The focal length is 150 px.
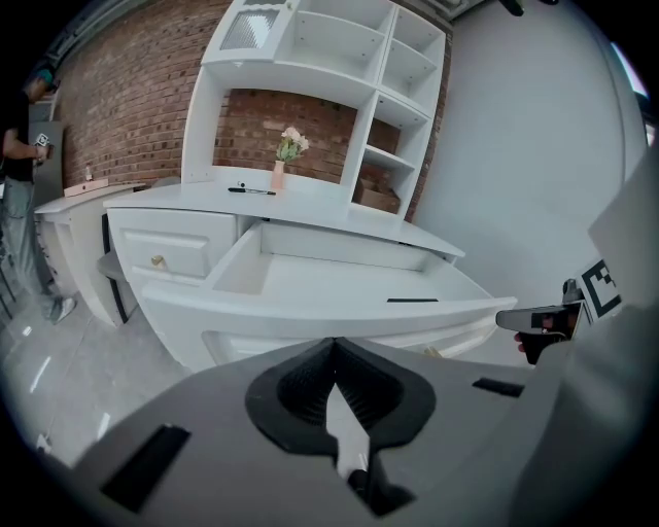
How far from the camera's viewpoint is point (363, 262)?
0.447m

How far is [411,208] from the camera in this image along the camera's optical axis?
3.290 ft

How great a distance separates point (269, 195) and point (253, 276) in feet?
0.887

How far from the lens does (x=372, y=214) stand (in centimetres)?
54.7

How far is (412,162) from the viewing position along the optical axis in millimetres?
607

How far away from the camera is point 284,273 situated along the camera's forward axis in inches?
12.97

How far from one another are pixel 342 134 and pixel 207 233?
861 mm

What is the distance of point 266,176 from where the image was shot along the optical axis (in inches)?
27.62

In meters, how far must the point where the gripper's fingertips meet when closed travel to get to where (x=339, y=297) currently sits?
0.191

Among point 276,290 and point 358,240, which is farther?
point 358,240

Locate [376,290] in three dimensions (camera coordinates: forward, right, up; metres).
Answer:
(0.347, 0.106, -0.067)

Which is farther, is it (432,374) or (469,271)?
(469,271)

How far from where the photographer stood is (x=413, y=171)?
0.600 metres

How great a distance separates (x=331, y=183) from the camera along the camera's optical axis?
0.780 m

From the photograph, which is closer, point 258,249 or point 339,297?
point 339,297

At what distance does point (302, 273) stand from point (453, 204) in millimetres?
927

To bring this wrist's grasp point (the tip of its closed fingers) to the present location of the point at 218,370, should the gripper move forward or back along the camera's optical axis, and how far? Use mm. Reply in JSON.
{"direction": "back", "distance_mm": 53}

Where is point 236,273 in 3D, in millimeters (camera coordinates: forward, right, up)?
(205, -136, -17)

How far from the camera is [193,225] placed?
0.236 meters

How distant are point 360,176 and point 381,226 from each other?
65.0 centimetres

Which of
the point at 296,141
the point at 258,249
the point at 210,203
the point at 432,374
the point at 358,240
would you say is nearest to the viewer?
the point at 432,374

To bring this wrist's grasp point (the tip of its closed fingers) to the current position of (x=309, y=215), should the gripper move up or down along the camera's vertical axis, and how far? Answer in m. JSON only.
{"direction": "up", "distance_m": 0.142}

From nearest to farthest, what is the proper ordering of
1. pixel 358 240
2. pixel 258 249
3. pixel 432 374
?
pixel 432 374
pixel 258 249
pixel 358 240

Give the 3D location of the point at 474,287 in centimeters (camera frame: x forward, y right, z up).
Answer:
(32.1, 37.9, -6.9)

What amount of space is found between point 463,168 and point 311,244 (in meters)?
0.966

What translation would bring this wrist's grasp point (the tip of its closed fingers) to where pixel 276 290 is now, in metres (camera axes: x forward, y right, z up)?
(0.166, -0.107, 0.000)

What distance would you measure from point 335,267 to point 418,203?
0.959 m
